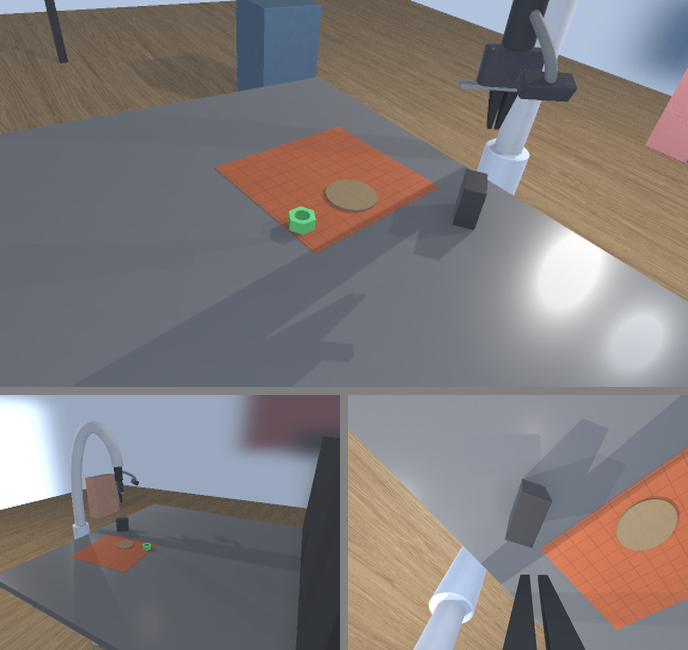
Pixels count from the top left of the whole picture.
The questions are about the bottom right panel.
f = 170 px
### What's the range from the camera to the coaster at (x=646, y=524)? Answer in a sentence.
Looking through the camera, the coaster at (x=646, y=524) is about 0.271 m away.

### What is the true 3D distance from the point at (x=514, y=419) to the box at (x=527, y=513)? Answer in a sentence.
The actual distance between the point at (x=514, y=419) and the box at (x=527, y=513) is close to 0.126 m.

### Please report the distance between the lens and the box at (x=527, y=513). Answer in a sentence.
From the lens, the box at (x=527, y=513) is about 0.198 m away.

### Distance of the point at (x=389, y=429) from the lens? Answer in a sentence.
The camera is separated from the point at (x=389, y=429) by 0.231 m.

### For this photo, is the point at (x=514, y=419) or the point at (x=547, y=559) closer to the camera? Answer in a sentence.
Between the point at (x=514, y=419) and the point at (x=547, y=559), the lens is nearest to the point at (x=514, y=419).

